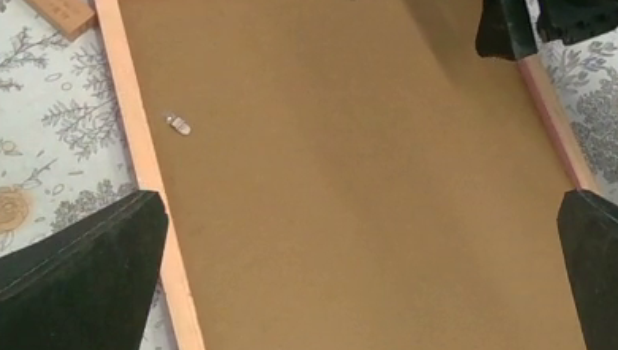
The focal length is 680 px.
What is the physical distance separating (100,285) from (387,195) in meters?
0.39

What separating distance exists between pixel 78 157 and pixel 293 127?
0.15m

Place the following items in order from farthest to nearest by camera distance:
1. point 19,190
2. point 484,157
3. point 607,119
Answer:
point 607,119 → point 484,157 → point 19,190

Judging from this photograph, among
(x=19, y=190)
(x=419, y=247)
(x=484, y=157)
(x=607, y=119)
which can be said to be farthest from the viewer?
(x=607, y=119)

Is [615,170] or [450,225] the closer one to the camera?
[450,225]

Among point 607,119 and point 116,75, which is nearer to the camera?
point 116,75

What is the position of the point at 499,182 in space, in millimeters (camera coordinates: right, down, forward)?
(149, 6, 521)

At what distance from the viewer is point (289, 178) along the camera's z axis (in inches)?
19.25

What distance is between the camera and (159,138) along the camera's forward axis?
0.48 meters

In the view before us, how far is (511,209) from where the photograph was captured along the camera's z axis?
51.5cm

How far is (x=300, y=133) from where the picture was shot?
0.50 metres

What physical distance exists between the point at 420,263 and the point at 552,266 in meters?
0.11

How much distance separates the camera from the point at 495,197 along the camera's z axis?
1.694 ft

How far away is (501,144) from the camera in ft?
1.75

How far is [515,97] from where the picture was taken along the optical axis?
0.55 meters

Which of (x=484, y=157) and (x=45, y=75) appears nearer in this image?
(x=45, y=75)

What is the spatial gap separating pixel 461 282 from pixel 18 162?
0.31 m

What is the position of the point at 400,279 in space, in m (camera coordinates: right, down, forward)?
(0.065, 0.073, 0.482)

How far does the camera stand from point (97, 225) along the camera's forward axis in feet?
0.40

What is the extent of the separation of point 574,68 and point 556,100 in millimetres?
54

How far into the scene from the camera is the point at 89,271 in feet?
0.37

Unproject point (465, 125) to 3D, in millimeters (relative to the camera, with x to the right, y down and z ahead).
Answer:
(125, -39, 532)

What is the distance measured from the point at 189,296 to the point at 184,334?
0.02 metres
